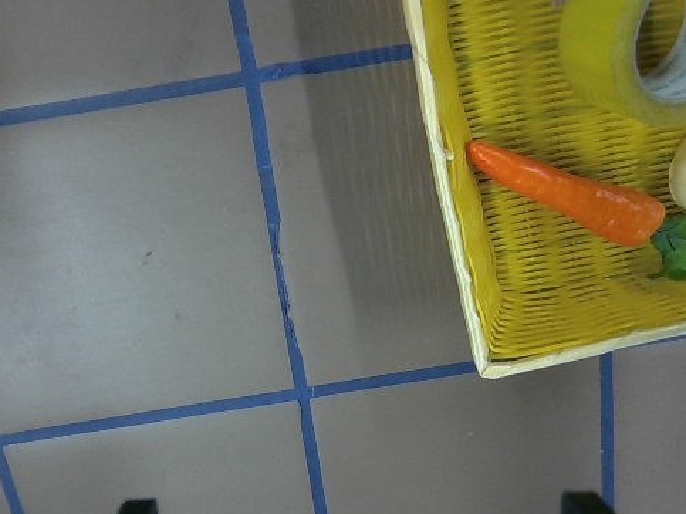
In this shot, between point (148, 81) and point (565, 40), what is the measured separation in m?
0.27

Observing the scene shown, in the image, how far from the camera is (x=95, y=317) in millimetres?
475

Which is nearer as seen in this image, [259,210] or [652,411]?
[259,210]

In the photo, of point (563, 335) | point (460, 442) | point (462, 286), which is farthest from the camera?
point (460, 442)

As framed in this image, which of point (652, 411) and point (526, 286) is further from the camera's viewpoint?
point (652, 411)

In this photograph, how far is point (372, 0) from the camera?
0.43 metres

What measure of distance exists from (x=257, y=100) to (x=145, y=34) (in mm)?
83

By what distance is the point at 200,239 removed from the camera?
46.6 cm

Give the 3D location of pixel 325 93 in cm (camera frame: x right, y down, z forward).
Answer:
(-1.2, -11.1, 44.8)

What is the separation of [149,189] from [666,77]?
1.146 ft

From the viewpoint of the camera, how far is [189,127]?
1.463 ft

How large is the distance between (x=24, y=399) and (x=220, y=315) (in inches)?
6.53

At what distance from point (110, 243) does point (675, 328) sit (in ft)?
1.26

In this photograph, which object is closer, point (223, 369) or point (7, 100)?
point (7, 100)

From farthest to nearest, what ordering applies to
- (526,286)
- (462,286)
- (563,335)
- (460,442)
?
(460,442)
(526,286)
(563,335)
(462,286)

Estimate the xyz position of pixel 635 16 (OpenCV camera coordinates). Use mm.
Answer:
(161, -132, 375)

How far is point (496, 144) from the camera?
456 mm

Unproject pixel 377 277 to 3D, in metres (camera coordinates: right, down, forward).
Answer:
(0.025, 0.015, 0.485)

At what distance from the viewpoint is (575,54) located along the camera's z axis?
1.351 feet

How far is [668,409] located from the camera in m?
0.53

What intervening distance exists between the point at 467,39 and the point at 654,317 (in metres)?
0.22

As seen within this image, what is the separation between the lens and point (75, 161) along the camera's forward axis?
17.54 inches

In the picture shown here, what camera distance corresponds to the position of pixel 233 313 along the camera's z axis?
483 millimetres
